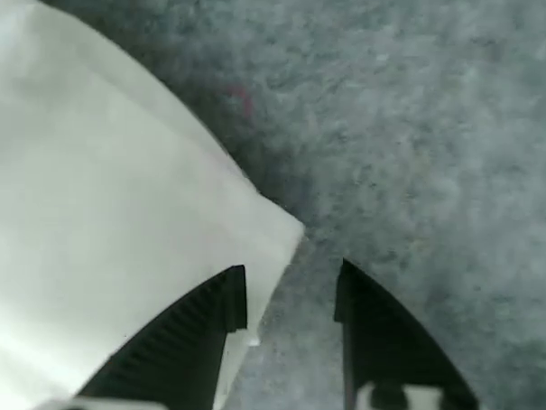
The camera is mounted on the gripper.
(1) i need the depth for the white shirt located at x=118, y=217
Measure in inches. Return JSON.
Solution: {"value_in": 5.8}
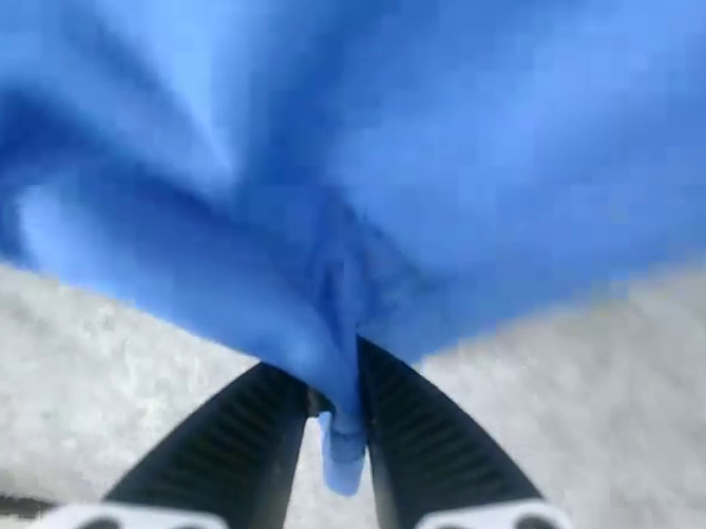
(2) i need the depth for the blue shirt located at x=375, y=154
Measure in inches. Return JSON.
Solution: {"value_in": 4.5}
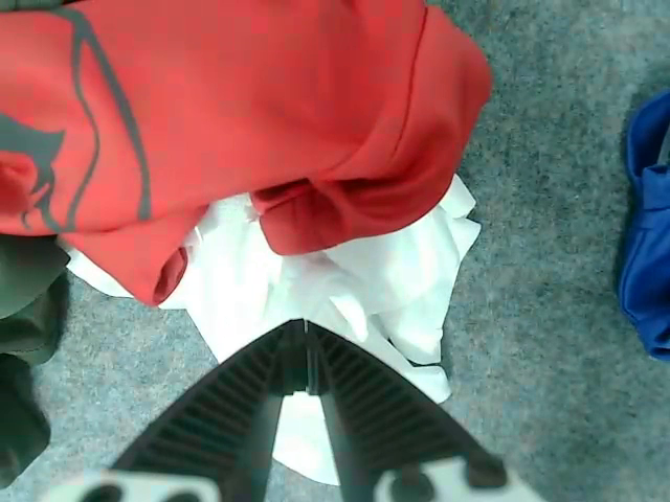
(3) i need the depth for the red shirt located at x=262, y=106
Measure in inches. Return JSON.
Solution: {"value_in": 4.5}
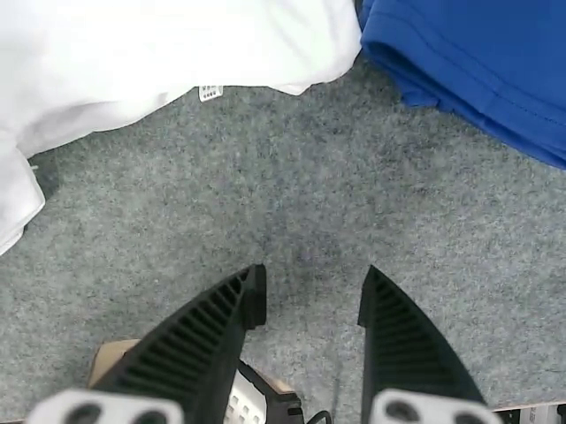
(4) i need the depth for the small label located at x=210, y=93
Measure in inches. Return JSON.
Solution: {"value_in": 8.2}
